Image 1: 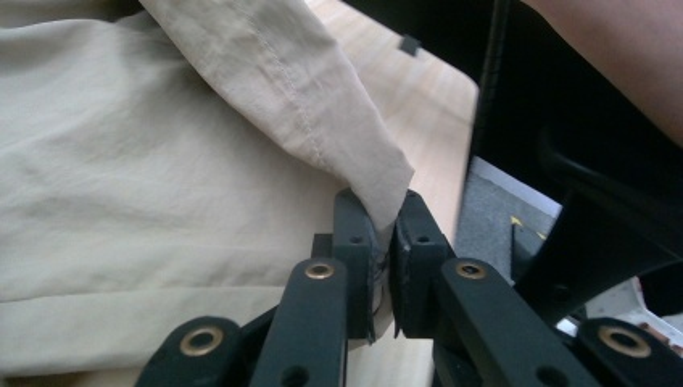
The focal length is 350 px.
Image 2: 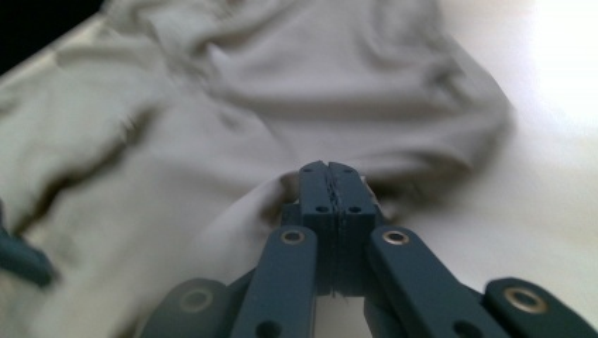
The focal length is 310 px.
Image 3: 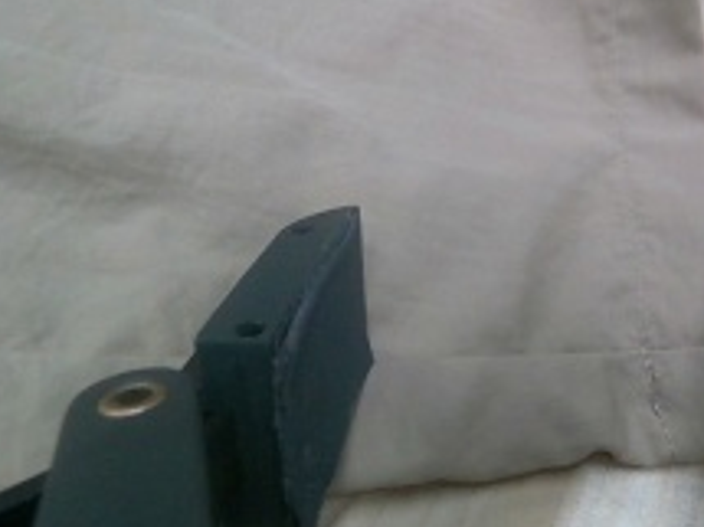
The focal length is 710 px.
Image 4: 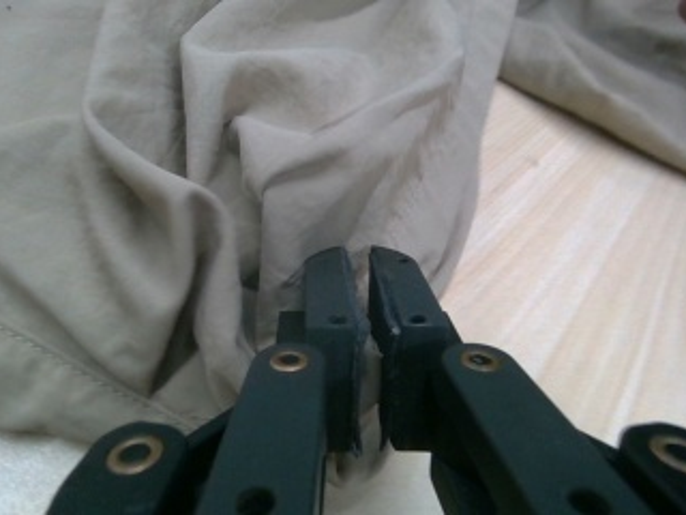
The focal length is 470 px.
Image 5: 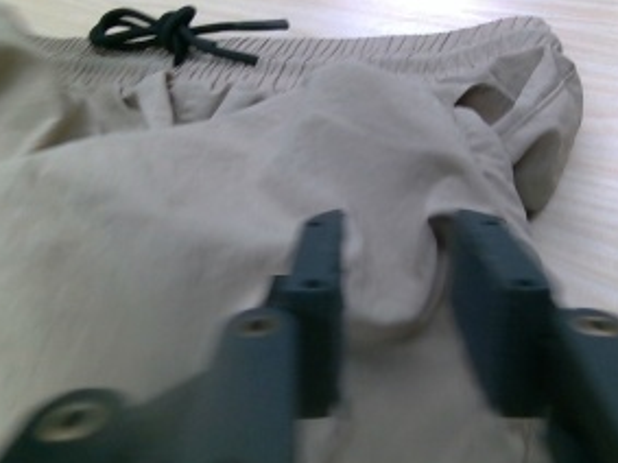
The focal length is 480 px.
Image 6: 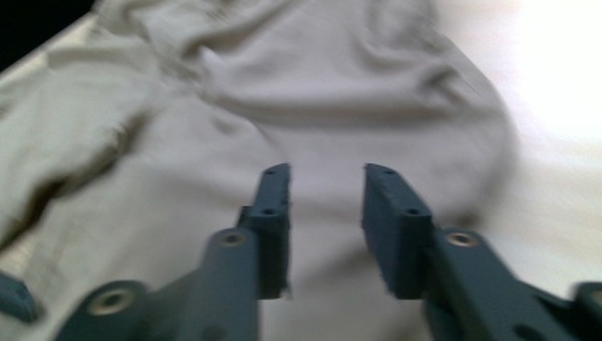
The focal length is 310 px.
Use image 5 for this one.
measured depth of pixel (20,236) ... 186 mm
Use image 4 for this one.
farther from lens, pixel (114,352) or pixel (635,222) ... pixel (635,222)
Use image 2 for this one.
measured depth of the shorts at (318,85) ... 226 mm
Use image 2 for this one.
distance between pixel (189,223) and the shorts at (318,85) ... 131 mm
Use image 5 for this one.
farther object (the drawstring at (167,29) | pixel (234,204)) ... the drawstring at (167,29)
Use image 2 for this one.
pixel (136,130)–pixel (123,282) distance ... 144 mm
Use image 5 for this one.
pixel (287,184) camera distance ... 168 mm
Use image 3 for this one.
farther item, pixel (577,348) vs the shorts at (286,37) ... the shorts at (286,37)
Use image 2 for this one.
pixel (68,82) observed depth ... 392 mm
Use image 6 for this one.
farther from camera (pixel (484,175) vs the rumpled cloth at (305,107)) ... the rumpled cloth at (305,107)
